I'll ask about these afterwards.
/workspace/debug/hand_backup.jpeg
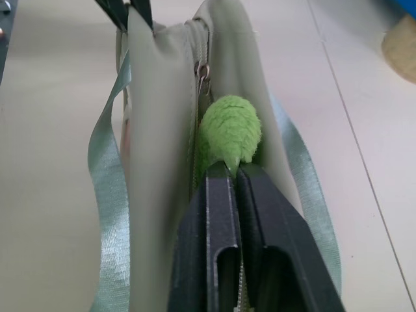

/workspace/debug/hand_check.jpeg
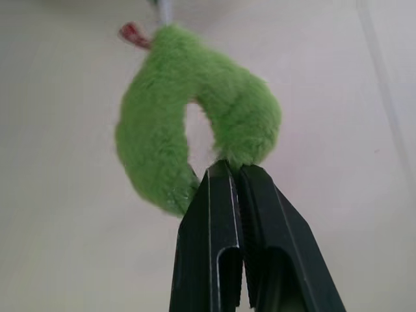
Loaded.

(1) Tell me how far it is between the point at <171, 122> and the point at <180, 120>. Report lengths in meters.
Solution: They're about 0.004 meters apart.
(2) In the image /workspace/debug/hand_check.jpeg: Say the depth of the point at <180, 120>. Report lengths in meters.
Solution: About 0.098 meters from the camera.
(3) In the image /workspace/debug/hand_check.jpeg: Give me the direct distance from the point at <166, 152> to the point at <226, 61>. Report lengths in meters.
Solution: That's roughly 0.041 meters.
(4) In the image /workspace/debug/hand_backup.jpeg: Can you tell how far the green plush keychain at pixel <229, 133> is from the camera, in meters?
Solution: About 0.091 meters.
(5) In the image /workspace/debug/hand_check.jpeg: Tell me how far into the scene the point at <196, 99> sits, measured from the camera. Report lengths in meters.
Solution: Roughly 0.100 meters.
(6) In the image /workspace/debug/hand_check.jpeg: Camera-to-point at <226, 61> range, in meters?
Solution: That's 0.096 meters.
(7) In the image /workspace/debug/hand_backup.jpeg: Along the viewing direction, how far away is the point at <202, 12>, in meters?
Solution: Somewhere near 0.138 meters.
